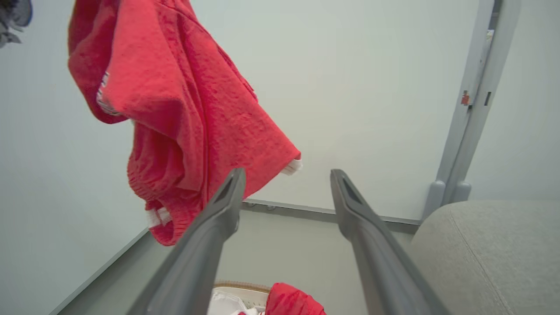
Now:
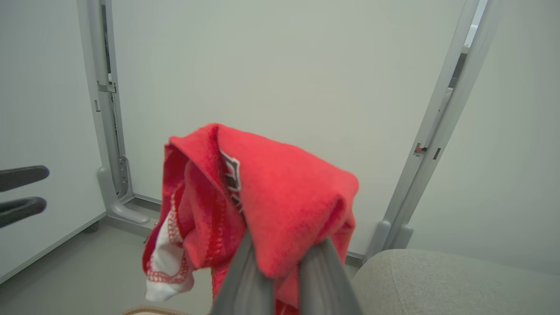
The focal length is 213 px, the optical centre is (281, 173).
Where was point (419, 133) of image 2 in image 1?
[463, 83]
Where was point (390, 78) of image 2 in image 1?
[422, 27]
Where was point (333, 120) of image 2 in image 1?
[367, 85]
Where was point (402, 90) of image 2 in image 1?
[438, 37]
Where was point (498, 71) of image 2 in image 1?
out of view
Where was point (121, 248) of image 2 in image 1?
hidden
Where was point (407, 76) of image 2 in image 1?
[440, 22]
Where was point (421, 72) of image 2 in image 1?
[455, 14]
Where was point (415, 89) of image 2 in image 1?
[452, 33]
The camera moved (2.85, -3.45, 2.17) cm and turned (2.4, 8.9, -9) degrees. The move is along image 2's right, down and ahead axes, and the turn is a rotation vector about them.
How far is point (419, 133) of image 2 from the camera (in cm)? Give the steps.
Match in image 1: (463, 83)
Lens distortion: too large to triangulate
Depth ~ 58.2 cm
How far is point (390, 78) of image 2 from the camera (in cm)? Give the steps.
Match in image 1: (422, 27)
Lens distortion: small
Corrected for the turn = (422, 27) rotated by (-2.4, -8.9, 9) degrees = (393, 70)
Disparity in y = 70 - 78 = -8 px, too small to triangulate
Depth ~ 54.6 cm
